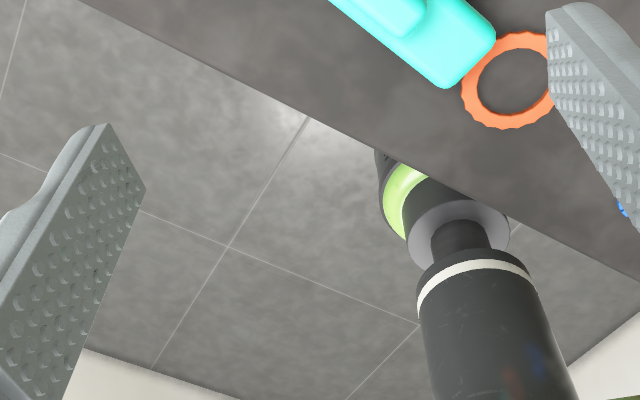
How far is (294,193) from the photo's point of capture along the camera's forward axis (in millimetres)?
1417

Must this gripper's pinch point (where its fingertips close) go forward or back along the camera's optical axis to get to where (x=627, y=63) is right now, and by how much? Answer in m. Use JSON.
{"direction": "back", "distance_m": 0.042}

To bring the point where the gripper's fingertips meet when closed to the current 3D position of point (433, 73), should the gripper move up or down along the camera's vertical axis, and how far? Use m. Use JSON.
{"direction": "up", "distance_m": 0.061}

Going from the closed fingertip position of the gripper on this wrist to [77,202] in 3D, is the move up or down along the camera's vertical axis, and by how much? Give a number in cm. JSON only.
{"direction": "down", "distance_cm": 2.3}

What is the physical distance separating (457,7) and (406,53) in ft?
0.14

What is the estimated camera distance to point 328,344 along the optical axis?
68.75 inches

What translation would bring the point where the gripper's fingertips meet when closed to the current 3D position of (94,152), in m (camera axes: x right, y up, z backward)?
(-0.054, -0.011, 0.008)

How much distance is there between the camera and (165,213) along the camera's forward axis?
1.46 meters

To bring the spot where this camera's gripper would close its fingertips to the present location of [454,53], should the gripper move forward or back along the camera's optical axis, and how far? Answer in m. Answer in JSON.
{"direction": "forward", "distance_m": 0.234}

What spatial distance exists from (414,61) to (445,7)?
0.04 meters

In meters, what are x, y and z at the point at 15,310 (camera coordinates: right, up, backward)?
(-0.052, -0.019, -0.101)

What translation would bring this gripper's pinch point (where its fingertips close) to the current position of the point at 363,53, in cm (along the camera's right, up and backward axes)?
(2.8, 7.8, -26.1)

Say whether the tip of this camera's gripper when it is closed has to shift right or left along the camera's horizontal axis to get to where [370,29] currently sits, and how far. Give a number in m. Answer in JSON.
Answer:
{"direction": "right", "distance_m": 0.030}

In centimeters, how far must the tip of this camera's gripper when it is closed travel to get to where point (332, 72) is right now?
27.8

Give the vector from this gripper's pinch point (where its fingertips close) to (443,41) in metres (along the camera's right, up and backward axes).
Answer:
(0.077, 0.078, -0.229)

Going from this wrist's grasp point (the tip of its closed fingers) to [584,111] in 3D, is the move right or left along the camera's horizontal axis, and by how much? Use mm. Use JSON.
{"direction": "right", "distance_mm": 50}

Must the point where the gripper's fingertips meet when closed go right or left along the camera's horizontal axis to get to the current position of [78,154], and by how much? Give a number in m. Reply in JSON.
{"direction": "left", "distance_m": 0.057}

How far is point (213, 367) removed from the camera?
5.947 feet

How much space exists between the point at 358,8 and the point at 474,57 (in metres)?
0.09

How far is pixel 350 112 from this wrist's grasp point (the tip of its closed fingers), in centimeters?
29.2
